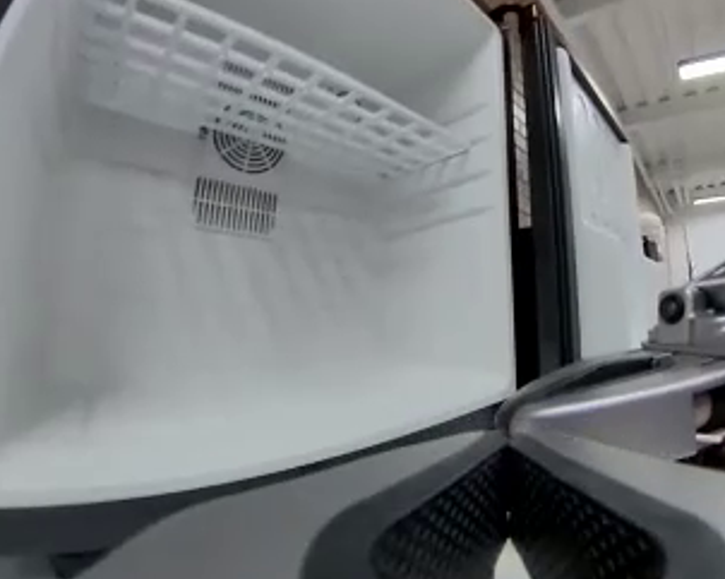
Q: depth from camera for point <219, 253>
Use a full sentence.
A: The distance from the camera to point <219, 253> is 38.4 centimetres.
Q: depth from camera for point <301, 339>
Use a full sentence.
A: The distance from the camera to point <301, 339> is 42.9 centimetres.
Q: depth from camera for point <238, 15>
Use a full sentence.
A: The distance from the camera to point <238, 15> is 33.7 centimetres.
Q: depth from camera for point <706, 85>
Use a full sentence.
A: The distance from the camera to point <706, 85> is 175.0 centimetres.
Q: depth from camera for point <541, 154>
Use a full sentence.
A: The distance from the camera to point <541, 154> is 30.8 centimetres.
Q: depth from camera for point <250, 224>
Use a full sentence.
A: The distance from the camera to point <250, 224> is 40.4 centimetres.
